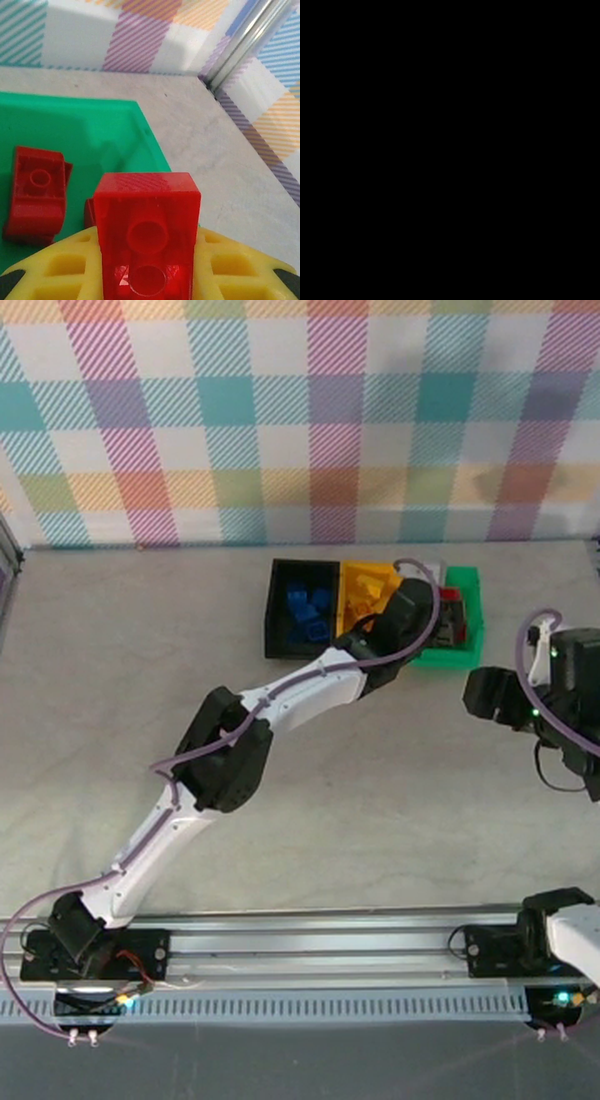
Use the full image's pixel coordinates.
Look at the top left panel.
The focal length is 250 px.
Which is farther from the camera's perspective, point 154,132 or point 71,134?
point 154,132

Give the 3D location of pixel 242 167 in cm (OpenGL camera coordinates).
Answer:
(13.1, -2.5, -35.0)

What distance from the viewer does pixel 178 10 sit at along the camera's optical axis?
0.346 metres

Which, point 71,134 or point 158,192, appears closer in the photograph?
point 158,192

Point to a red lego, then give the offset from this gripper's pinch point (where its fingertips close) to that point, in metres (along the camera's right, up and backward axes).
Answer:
(147,234), offset (0.000, 0.011, 0.022)

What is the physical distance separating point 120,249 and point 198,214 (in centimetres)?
2.5

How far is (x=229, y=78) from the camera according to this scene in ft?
1.629

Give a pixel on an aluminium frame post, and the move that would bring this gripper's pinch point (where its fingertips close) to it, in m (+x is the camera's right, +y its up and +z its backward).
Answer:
(243, 44), offset (0.171, 0.227, -0.351)

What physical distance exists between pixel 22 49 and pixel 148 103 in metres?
0.170

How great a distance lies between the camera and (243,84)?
48.4cm

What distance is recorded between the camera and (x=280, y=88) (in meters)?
0.431

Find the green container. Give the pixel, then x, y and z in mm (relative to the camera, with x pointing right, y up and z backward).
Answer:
(107, 134), at (-36, 13, -207)

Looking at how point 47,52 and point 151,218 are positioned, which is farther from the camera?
point 47,52

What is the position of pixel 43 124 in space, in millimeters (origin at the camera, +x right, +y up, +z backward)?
(-74, 18, -169)

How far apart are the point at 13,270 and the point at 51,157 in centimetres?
12.0

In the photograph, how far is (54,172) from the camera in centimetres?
16.9

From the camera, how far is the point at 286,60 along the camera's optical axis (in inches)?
16.41

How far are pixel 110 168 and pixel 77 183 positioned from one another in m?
0.032

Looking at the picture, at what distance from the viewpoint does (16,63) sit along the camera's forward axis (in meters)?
0.294

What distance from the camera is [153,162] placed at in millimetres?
177
